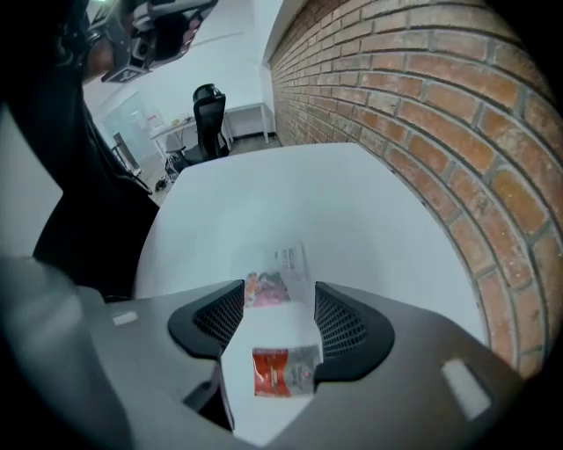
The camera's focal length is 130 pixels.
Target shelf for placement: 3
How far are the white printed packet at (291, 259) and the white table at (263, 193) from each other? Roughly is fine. 14 cm.
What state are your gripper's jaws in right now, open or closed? They are open.
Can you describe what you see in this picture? A view from above my gripper shows small packets on a white table beside a brick wall, with a person in dark clothing on the left and an office chair and desk in the background.
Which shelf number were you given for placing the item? I was given shelf 3.
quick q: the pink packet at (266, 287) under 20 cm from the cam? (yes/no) Yes.
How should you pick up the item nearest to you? Grip it gently by its sides.
